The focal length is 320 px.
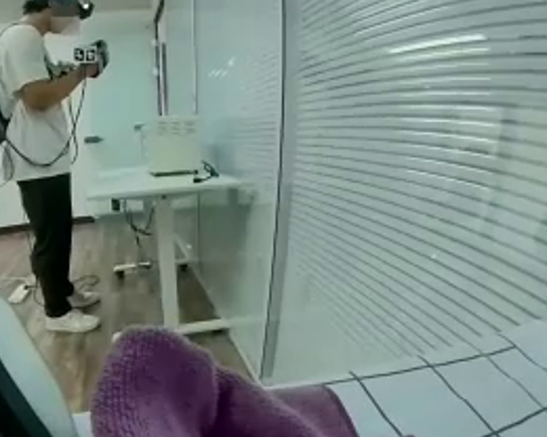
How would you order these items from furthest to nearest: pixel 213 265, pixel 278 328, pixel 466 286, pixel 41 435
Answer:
1. pixel 213 265
2. pixel 278 328
3. pixel 466 286
4. pixel 41 435

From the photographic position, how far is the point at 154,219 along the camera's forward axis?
4.428 ft

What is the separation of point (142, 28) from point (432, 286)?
4.054 metres

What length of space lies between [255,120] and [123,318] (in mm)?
1373

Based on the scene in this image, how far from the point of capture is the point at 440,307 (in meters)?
0.519

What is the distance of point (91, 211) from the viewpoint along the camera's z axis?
3462 mm

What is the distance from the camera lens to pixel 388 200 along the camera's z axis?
0.646 metres

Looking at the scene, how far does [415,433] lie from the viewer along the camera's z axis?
0.501ft

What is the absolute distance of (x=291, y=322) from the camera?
1032 mm

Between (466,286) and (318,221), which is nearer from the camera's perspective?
(466,286)

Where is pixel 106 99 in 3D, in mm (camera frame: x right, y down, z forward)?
(-1824, -1468, 3394)

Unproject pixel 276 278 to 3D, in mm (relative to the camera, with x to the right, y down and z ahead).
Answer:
(15, 204, 1104)

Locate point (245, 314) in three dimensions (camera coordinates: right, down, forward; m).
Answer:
(-0.116, 0.416, 1.360)

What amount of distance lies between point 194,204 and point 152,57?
2.430 meters

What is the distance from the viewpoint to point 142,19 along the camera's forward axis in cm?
337.2

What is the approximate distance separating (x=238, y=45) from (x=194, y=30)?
0.792 meters

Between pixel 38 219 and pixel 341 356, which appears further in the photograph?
pixel 38 219

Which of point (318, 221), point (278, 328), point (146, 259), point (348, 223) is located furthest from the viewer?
point (146, 259)

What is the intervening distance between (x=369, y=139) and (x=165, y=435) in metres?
0.698

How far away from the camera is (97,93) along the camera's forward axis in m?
3.342

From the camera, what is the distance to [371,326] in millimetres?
675

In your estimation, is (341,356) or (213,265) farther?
(213,265)

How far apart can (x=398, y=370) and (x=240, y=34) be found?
131.9 centimetres
